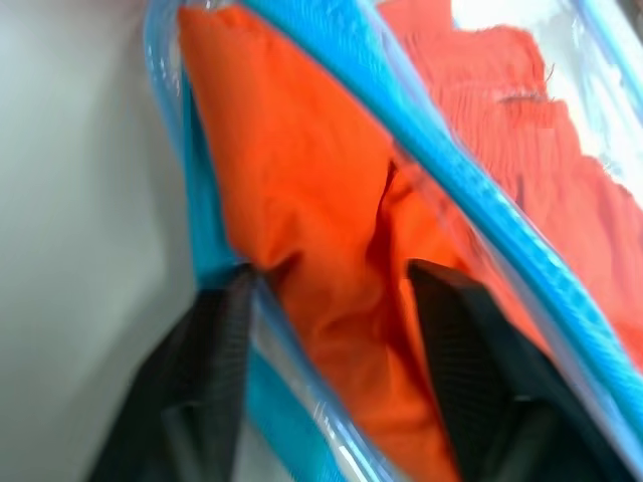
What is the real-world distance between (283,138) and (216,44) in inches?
1.02

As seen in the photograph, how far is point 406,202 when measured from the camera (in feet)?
0.39

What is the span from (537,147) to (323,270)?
0.530ft

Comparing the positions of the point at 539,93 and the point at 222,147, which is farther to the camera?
the point at 539,93

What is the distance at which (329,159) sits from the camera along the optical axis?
0.10m

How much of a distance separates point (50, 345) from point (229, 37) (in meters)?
0.08

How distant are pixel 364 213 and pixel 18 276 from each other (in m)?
0.08

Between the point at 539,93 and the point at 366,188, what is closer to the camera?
the point at 366,188

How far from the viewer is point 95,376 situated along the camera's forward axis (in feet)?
0.28

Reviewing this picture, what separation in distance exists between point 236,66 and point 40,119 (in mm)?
53

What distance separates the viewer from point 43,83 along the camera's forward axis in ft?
0.34

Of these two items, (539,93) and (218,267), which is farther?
(539,93)

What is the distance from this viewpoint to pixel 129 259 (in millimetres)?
96

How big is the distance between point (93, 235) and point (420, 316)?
80mm

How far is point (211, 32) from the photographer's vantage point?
92 mm

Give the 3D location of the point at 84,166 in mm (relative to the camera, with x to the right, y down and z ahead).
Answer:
(-58, -19, 100)

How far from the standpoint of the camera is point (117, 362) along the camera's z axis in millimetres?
88

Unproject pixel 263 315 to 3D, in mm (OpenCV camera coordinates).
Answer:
(-12, 18, 98)

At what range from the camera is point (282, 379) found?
0.316 ft

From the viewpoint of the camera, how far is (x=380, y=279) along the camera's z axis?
108 mm

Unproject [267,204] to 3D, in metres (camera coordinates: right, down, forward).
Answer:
(-0.011, -0.009, 0.094)
